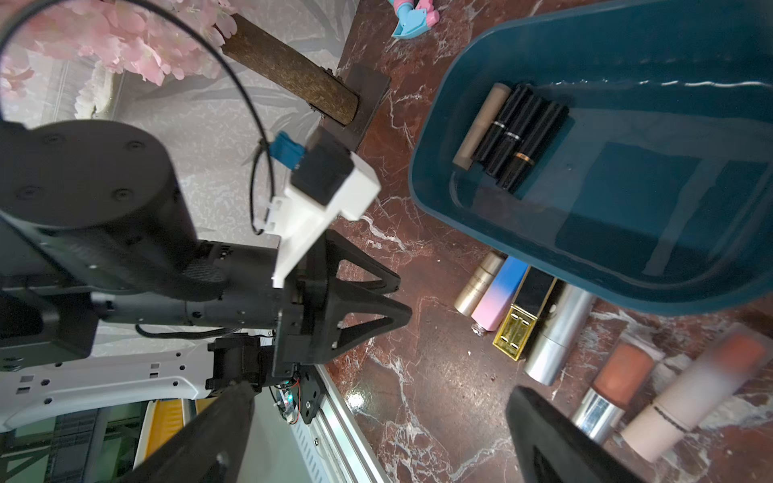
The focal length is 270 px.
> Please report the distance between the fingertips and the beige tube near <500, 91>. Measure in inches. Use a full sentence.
Distance from the claw tips to the beige tube near <500, 91> is estimated at 11.5 inches.
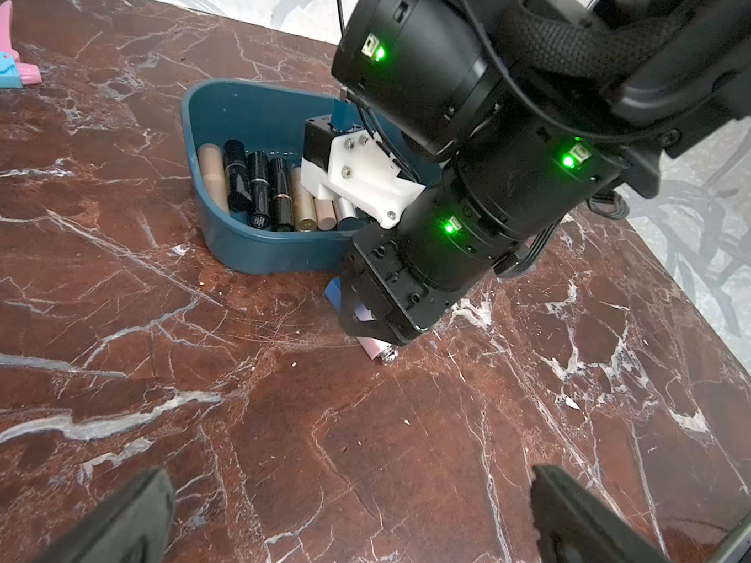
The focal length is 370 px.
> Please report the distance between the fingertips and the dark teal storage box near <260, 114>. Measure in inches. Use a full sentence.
Distance from the claw tips to the dark teal storage box near <260, 114> is estimated at 13.0 inches.
